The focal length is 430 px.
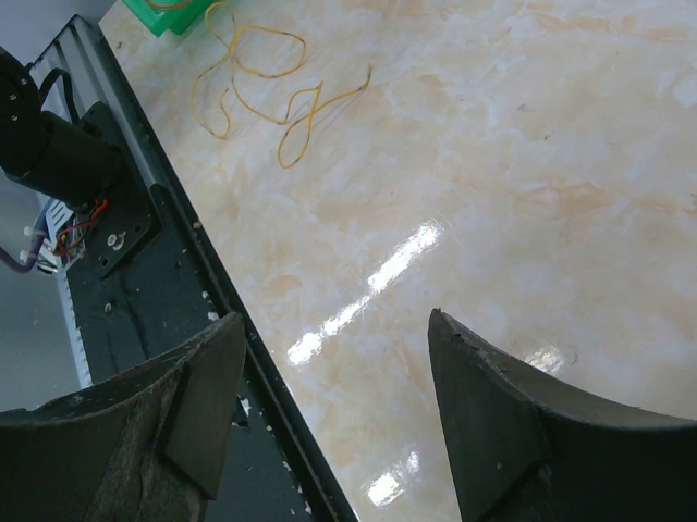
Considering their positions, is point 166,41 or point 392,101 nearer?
point 392,101

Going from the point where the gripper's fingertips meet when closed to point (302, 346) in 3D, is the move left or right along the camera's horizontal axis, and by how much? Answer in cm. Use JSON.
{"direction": "left", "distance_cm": 2.3}

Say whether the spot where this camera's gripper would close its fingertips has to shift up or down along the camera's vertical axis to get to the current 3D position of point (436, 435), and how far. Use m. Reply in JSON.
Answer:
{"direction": "down", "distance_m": 0.059}

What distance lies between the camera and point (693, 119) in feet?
0.614

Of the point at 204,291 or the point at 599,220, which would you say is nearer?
the point at 599,220

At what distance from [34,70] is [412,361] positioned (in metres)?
0.626

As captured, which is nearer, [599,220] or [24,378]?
[599,220]

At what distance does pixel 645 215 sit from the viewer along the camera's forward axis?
185 mm

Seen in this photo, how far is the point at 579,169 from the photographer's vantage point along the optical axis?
0.203 metres

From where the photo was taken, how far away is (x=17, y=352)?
364 millimetres

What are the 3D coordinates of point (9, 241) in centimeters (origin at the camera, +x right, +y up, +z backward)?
(-32.9, 2.2, -40.9)

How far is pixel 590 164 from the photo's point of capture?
201mm

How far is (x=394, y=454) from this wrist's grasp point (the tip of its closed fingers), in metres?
0.093

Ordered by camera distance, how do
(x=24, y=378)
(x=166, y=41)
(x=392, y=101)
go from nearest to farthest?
(x=392, y=101), (x=24, y=378), (x=166, y=41)

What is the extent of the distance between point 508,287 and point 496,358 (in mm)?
108

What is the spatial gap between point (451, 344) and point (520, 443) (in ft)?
0.151

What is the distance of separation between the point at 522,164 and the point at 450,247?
0.182ft

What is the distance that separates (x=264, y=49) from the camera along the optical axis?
342mm

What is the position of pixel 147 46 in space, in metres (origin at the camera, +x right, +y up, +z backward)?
(-0.205, 0.224, -0.432)

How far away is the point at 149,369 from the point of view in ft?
0.306

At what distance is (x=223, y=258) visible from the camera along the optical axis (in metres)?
0.294

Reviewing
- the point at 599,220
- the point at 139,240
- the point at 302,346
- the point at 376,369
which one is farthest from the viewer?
the point at 139,240

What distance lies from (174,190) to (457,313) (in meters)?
0.255

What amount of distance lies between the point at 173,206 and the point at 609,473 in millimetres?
341

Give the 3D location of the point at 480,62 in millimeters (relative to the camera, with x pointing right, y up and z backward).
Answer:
(77, 117, -246)

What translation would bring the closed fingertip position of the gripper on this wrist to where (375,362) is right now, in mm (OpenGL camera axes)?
(18, -31, -72)

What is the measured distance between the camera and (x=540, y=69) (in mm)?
228
